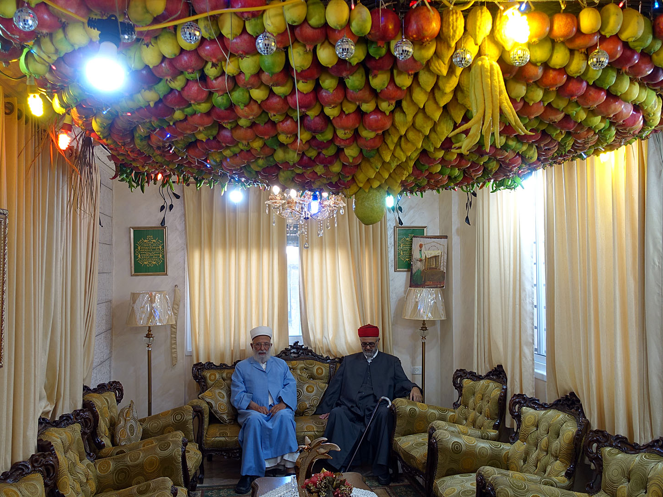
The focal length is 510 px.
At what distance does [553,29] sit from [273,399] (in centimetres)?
432

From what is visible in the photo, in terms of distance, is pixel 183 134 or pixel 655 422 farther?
pixel 655 422

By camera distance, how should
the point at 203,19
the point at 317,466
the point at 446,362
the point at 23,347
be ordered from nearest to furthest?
the point at 203,19 < the point at 23,347 < the point at 317,466 < the point at 446,362

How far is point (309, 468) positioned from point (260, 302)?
2.53 m

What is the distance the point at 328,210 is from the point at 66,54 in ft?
11.9

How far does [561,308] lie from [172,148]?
3.06m

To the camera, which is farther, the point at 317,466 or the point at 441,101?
the point at 317,466

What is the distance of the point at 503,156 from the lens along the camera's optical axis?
1740 mm

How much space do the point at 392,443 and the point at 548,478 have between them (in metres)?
1.54

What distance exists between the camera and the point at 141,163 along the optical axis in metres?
1.87

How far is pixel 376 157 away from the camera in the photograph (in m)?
1.61

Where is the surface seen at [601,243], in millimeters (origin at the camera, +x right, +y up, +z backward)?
(1714, 33, -3231)

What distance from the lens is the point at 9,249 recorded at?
2451mm

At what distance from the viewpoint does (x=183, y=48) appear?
3.61ft

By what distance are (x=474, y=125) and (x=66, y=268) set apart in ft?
9.90

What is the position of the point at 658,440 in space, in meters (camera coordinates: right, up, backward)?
(1.72, -1.01, -2.68)

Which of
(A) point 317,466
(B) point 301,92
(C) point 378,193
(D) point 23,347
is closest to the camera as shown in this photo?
(B) point 301,92

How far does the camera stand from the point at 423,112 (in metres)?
1.34

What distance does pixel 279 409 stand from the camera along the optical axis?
470 centimetres

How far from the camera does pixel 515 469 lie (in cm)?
354

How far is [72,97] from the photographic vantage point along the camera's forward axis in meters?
1.32

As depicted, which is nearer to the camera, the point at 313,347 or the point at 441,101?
the point at 441,101

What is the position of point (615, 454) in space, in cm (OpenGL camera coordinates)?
(158, -115, -283)
